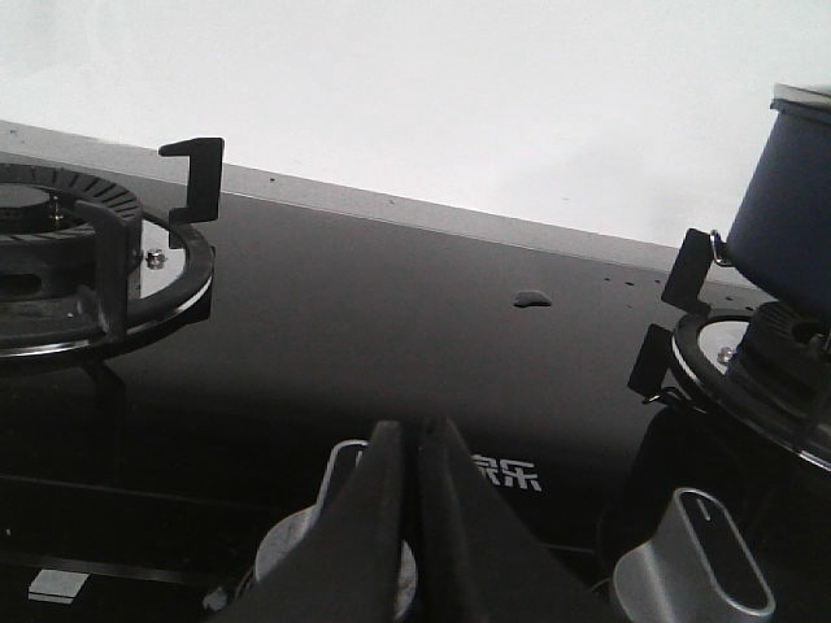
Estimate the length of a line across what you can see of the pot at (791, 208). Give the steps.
Real size ≈ 10.5 cm
Opposite edges: (777, 87), (777, 296)
Size in the image = 296 - 87 = 209 px
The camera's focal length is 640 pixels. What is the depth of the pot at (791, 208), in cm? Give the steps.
Depth = focal length × real size / size in the image = 640 × 10.5 / 209 = 32.2 cm
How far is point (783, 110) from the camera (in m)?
0.309
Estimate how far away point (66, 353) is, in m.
0.262
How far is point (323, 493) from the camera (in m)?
0.165
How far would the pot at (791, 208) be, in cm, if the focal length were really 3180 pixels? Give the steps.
Depth = focal length × real size / size in the image = 3180 × 10.5 / 209 = 159.8 cm
